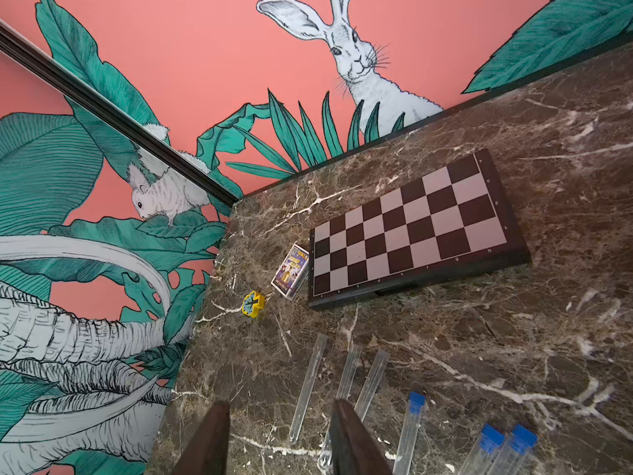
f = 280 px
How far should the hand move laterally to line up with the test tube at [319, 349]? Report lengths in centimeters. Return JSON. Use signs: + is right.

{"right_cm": 6.2}

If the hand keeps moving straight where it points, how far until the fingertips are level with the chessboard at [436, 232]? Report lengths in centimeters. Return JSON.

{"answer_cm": 26.6}

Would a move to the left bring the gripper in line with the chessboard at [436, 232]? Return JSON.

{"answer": false}

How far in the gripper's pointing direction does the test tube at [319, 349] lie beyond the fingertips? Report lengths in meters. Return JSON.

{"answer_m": 0.262}

